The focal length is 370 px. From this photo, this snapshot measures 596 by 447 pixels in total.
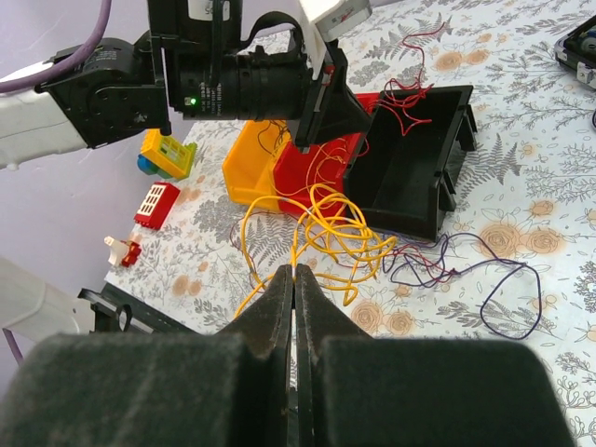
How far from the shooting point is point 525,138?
436mm

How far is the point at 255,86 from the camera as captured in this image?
312 millimetres

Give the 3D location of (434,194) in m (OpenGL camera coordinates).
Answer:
(0.144, 0.035, -0.385)

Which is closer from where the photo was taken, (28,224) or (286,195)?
(286,195)

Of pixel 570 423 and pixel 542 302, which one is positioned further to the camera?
pixel 542 302

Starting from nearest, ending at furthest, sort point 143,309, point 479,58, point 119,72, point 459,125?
point 119,72 < point 459,125 < point 479,58 < point 143,309

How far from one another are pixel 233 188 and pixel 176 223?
0.637 ft

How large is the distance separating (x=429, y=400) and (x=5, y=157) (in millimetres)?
358

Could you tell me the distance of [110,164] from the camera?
828 millimetres

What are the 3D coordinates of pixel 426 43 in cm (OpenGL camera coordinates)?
(21.4, 30.6, -60.3)

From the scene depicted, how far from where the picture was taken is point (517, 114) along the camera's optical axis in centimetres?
45.7

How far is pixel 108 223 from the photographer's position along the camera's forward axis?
0.837m

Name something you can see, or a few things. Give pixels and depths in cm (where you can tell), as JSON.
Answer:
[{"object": "worktop", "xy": [521, 121], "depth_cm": 44.9}, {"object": "yellow cable", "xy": [331, 228]}]

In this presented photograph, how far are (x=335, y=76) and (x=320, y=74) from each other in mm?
15

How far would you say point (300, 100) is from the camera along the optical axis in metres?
0.330

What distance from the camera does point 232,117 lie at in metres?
0.327

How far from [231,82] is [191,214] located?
0.467m

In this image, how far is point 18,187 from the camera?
2.294 feet
